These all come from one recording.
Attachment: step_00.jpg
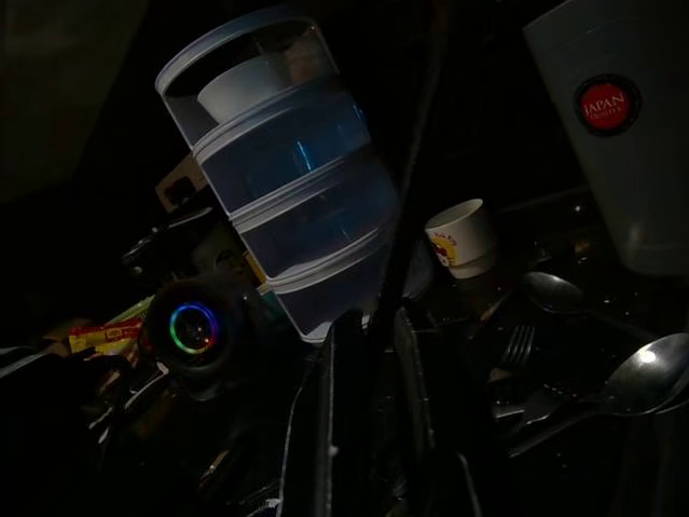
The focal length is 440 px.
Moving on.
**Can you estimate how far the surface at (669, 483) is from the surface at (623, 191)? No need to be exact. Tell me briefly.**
Around 0.22 m, point to point.

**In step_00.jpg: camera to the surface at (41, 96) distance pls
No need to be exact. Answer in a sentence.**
It's 0.87 m away.

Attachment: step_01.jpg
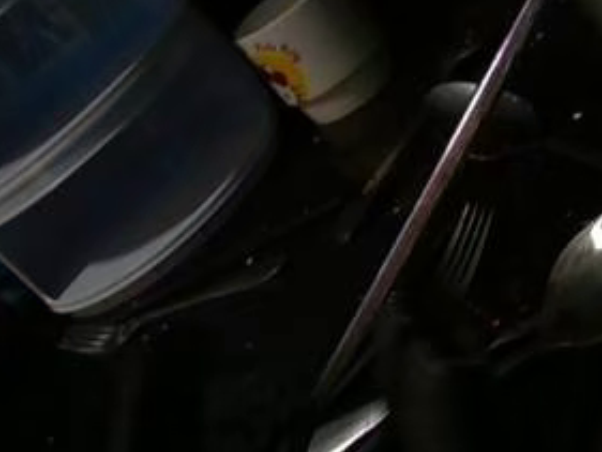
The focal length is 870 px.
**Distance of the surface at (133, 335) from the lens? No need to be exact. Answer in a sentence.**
I'd say 0.52 m.

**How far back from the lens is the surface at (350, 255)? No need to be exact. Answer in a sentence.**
The surface at (350, 255) sits about 0.43 m away.

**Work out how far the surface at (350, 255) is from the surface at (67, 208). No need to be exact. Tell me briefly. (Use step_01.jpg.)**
Roughly 0.23 m in a straight line.

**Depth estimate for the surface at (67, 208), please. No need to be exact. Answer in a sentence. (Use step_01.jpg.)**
The camera is 0.56 m from the surface at (67, 208).

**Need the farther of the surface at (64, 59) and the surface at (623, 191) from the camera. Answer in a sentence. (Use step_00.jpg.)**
I'd go with the surface at (64, 59).

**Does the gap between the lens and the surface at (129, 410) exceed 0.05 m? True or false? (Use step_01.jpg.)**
true

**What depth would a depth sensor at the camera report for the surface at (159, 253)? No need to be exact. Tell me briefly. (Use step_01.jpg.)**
0.55 m, roughly.

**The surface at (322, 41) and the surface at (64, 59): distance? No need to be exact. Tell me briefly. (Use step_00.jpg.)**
Looks like 0.55 m.

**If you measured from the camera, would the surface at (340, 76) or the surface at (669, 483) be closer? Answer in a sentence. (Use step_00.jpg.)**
It looks like the surface at (669, 483) is nearer.

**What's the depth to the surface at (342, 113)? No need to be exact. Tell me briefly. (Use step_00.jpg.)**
Around 0.58 m.

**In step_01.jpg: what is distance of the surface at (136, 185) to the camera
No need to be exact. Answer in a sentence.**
It's roughly 0.56 m from the lens.

